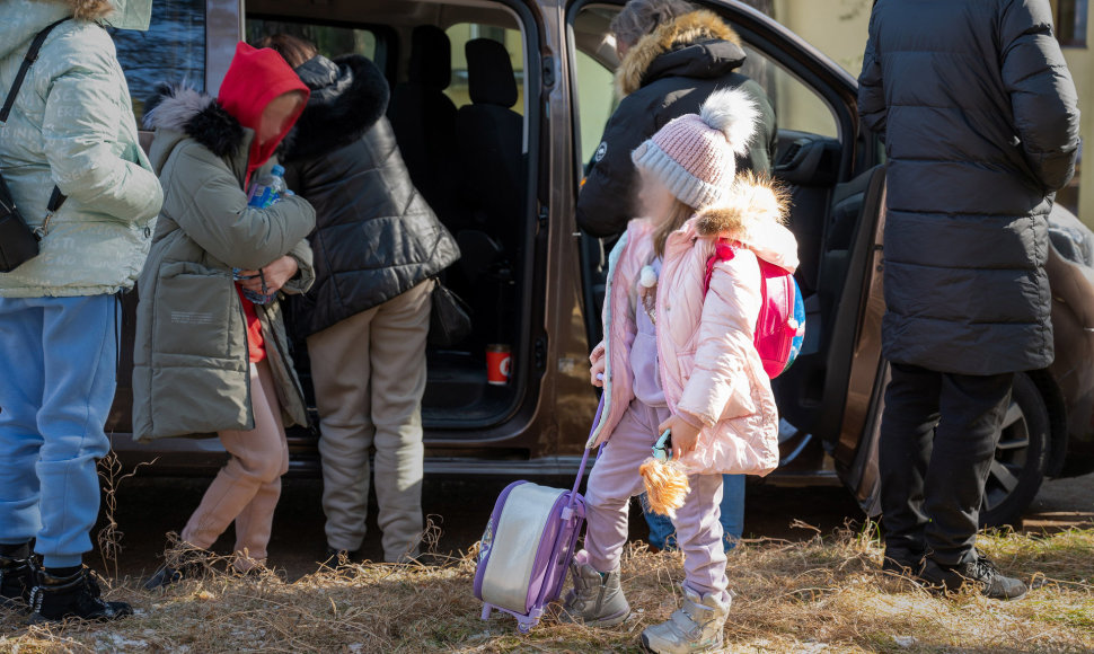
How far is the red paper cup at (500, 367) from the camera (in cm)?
412.9
